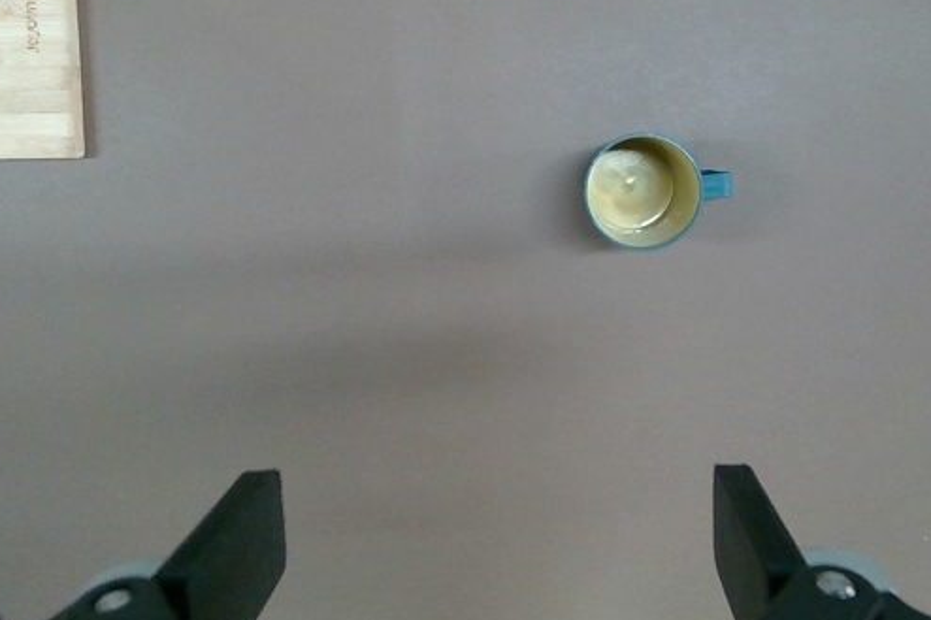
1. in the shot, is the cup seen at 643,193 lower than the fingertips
No.
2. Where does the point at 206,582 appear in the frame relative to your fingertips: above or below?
In the frame, the point at 206,582 is below the fingertips.
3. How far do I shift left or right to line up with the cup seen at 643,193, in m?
Maybe 0.093 metres to the right.
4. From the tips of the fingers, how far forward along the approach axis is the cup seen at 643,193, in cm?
Something like 43.7 centimetres.
